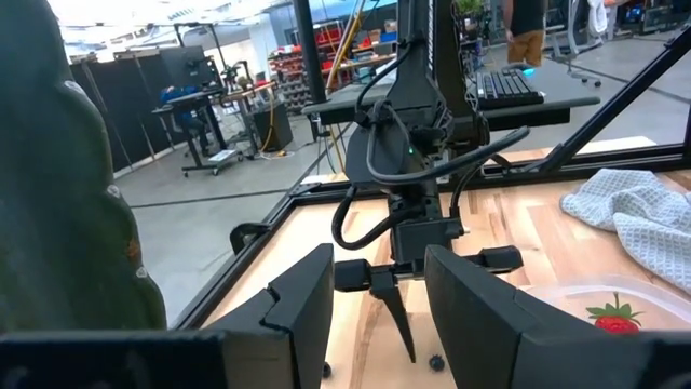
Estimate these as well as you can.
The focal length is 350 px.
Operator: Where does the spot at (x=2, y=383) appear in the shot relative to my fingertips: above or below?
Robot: The spot at (x=2, y=383) appears below the fingertips in the shot.
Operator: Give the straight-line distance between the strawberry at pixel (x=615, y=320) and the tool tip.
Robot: My estimate: 43.0 centimeters.
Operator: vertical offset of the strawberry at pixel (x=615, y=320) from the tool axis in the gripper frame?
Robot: Go 21.2 centimeters down.
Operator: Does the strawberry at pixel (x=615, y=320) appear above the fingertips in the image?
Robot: No.
